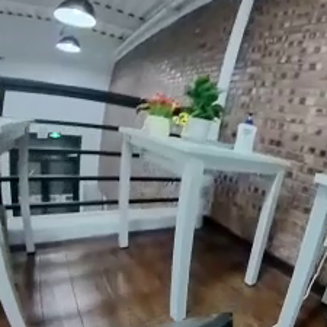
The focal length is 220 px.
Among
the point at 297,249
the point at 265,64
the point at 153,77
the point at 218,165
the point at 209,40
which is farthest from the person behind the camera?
the point at 153,77

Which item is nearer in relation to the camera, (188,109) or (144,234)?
(188,109)

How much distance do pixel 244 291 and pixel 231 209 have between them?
2.451ft

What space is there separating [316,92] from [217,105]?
2.176 feet

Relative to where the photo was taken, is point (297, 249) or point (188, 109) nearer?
point (188, 109)

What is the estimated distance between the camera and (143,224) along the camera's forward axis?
5.822 ft

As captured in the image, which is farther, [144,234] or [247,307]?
[144,234]

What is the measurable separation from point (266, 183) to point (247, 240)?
466 millimetres

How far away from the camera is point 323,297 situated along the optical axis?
82.4 centimetres

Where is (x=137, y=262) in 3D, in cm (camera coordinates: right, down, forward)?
(-18.6, 56.7, 131.7)

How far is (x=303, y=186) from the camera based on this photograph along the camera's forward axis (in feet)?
3.639

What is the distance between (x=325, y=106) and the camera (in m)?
1.031

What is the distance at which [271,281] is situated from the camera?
3.569ft

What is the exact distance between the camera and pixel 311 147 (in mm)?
1083

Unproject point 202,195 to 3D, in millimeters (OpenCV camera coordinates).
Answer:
(320, 268, 1893)

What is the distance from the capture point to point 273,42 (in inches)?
57.28

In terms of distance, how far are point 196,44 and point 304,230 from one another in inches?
89.34

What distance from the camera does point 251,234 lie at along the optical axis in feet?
4.754

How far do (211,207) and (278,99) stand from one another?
41.81 inches

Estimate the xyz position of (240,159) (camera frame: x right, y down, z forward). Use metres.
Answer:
(0.282, -0.023, 0.817)

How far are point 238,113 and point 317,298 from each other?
146.5 centimetres

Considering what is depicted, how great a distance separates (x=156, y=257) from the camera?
1.370m

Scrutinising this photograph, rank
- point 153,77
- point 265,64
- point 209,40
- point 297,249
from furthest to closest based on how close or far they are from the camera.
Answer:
point 153,77, point 209,40, point 265,64, point 297,249
